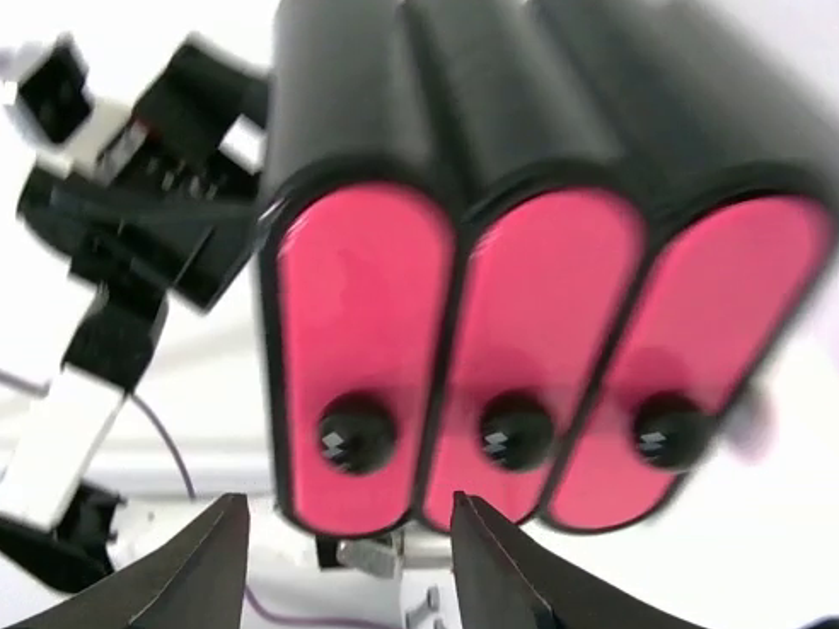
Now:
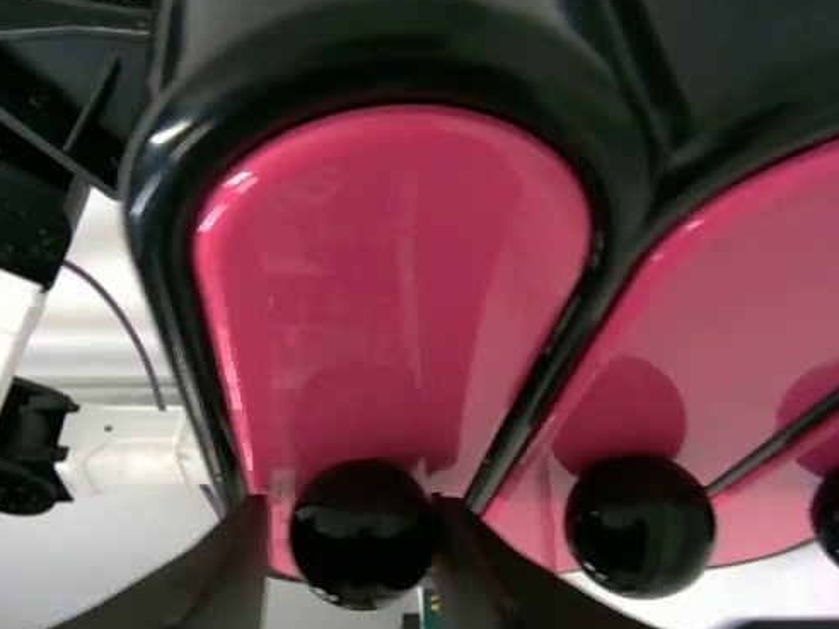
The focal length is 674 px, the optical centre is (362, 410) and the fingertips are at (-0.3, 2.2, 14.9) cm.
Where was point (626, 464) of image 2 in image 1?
[507, 399]
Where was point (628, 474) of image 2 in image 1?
[506, 401]
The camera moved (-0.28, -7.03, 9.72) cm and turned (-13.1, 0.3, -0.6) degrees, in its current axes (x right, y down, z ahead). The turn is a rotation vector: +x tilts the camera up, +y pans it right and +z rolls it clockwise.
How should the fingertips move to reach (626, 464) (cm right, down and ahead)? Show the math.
Same point in image 1: (507, 399)
Lens distortion: small
Without the rotation = (507, 399) rotated by (13.1, -0.3, 0.6) degrees = (509, 243)
Disparity in y = 243 - 464 = -221 px
Pixels from centre = 243 - 410 = -167 px
Depth = (focal length * move down - pixels from centre * move ahead) / disparity = (674 * (-7.03) - (-167) * 9.72) / (-221) = (-4738.22 - (-1623.24)) / (-221) = -3114.98 / (-221) = 14.1 cm
Right of the camera = (x - centre x) * depth / focal length = (626 - 362) * 14.1 / 674 = 5.5 cm
Down from the camera = (y - centre y) * depth / focal length = (464 - 410) * 14.1 / 674 = 1.1 cm
Offset = (right, down, depth) - fingertips = (5.5, 1.1, 14.1) - (-0.3, 2.2, 14.9) = (5.8, -1.1, -0.8) cm
Would closing now pinch that exact spot? no
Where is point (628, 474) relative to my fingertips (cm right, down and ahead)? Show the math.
Same point in image 1: (506, 401)
Lens distortion: small
Without the rotation = (506, 401) rotated by (13.1, -0.3, 0.6) degrees = (507, 245)
Disparity in y = 245 - 474 = -229 px
Pixels from centre = 245 - 410 = -165 px
Depth = (focal length * move down - pixels from centre * move ahead) / disparity = (674 * (-7.03) - (-165) * 9.72) / (-229) = (-4738.22 - (-1603.8)) / (-229) = -3134.42 / (-229) = 13.7 cm
Right of the camera = (x - centre x) * depth / focal length = (628 - 362) * 13.7 / 674 = 5.4 cm
Down from the camera = (y - centre y) * depth / focal length = (474 - 410) * 13.7 / 674 = 1.3 cm
Offset = (right, down, depth) - fingertips = (5.4, 1.3, 13.7) - (-0.3, 2.2, 14.9) = (5.7, -0.9, -1.2) cm
Would closing now pinch that exact spot? no
